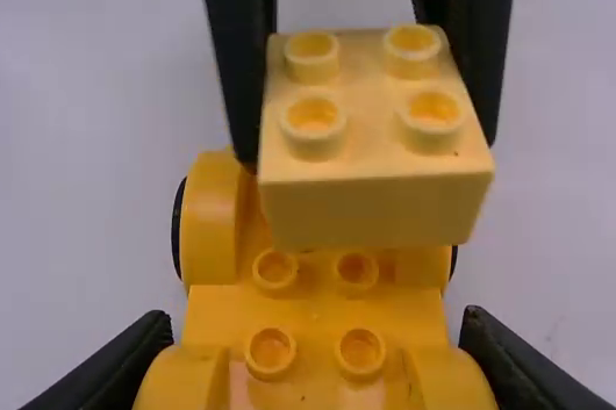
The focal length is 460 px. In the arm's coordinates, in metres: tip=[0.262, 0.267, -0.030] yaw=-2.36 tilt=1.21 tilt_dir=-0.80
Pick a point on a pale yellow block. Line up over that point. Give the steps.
Pale yellow block: at (372, 132)
Spot straight below the gripper: (313, 335)
Gap right in the image ≈ 0.007 m
Gap up in the image ≈ 0.009 m
Image right, in the arm's axes = (cos(yaw), sin(yaw)) = (cos(-2.36), sin(-2.36)) = (-0.710, -0.704)
Image up, in the arm's axes = (-sin(yaw), cos(yaw)) = (0.704, -0.710)
Move = gap right × image right + gap up × image up = 0.007 × (-0.710, -0.704) + 0.009 × (0.704, -0.710) = (0.001, -0.011) m
New position = tip + move = (0.262, 0.267) + (0.001, -0.011) = (0.263, 0.256) m
Distance to move = √(0.001² + (-0.011)²) = 0.011 m
Lined up before the move (within 0.02 m)? 0.011 < 0.02, so yes
